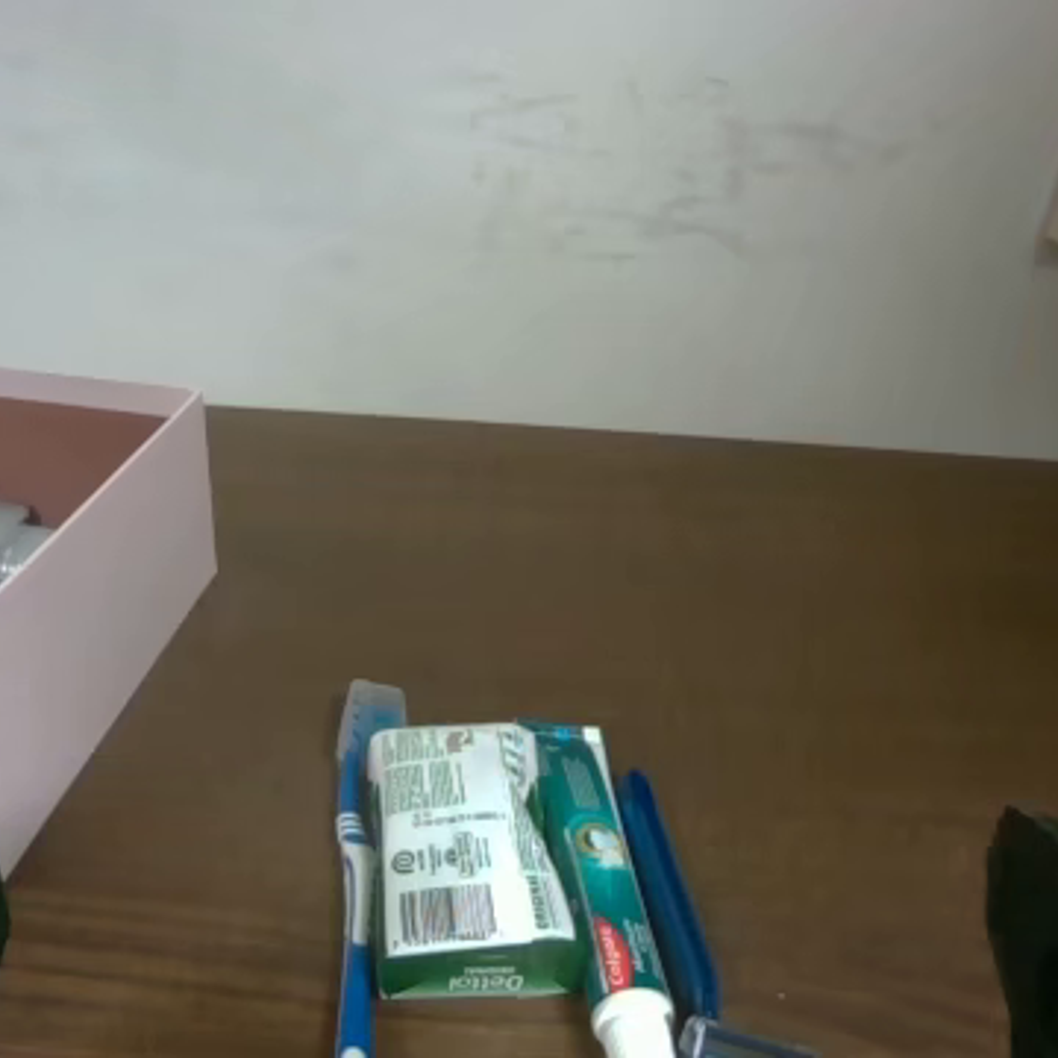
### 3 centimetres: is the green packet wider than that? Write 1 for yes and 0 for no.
1

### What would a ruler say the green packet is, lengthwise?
8.3 centimetres

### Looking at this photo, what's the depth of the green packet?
25.3 centimetres

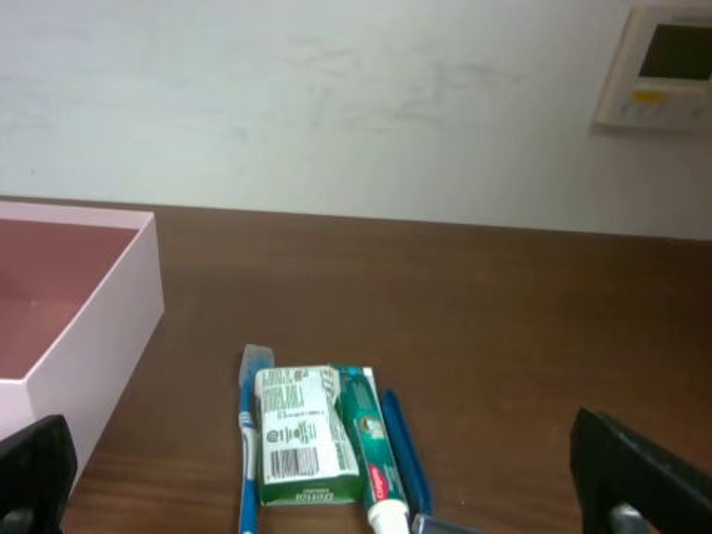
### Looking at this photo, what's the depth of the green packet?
25.4 centimetres

